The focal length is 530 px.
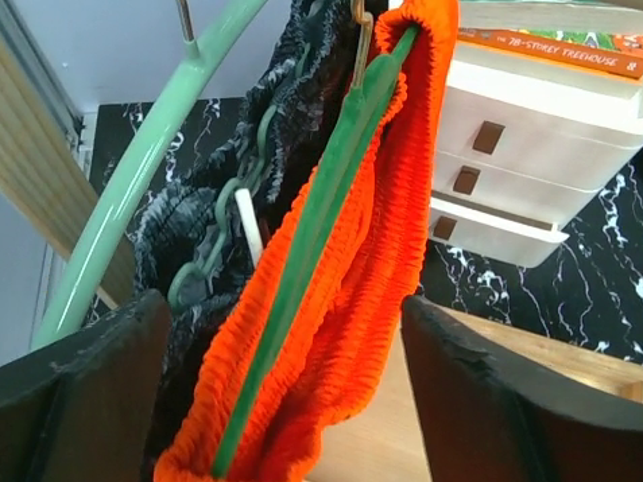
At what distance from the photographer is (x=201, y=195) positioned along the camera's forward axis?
0.830 feet

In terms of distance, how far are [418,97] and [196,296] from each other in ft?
0.481

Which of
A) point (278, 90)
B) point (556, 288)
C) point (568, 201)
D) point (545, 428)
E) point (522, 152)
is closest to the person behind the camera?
point (545, 428)

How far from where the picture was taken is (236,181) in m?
0.251

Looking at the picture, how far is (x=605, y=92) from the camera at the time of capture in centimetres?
49.1

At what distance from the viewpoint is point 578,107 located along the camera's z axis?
48.4cm

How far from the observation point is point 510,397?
78mm

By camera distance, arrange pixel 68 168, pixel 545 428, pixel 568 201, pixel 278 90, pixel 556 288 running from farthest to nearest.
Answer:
pixel 556 288
pixel 568 201
pixel 68 168
pixel 278 90
pixel 545 428

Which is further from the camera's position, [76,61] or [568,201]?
[76,61]

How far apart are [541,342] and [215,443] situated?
506 millimetres

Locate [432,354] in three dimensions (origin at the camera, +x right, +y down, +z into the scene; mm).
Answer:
(24, 24, 114)

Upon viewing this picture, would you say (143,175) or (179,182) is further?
(179,182)

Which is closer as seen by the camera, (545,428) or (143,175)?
(545,428)

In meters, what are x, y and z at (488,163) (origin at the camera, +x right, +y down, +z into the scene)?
(0.177, -0.083, 0.567)

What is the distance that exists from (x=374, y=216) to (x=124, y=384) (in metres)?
0.222

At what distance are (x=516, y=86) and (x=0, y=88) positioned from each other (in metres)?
0.425

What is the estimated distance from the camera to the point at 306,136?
29.6 cm

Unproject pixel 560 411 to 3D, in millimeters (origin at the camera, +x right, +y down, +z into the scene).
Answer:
(30, 22, 69)

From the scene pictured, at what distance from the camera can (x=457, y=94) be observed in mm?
499

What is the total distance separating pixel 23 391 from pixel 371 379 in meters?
0.195

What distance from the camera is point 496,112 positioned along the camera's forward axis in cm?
50.2

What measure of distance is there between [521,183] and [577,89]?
0.118 m

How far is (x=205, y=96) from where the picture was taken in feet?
2.586
